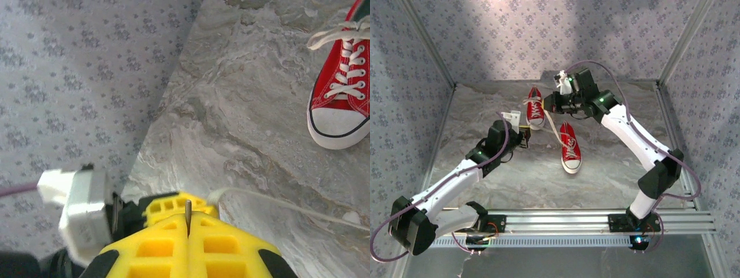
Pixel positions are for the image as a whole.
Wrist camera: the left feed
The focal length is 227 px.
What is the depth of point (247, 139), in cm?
44.2
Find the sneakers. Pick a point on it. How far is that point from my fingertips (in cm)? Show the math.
Where the fingertips would meet: at (188, 225), depth ≈ 9.3 cm
Sneakers: at (342, 87), depth ≈ 30.8 cm
Ahead = object depth − fingertip depth = 30.8 − 9.3 = 21.5 cm
Right of the fingertips ≈ 21.5 cm
Down from the fingertips ≈ -10.7 cm
Distance = √(ahead² + right² + down²) = √(21.5² + 21.5² + (-10.7)²) = 32.2 cm
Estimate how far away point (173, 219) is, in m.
0.084
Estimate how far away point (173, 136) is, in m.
0.595
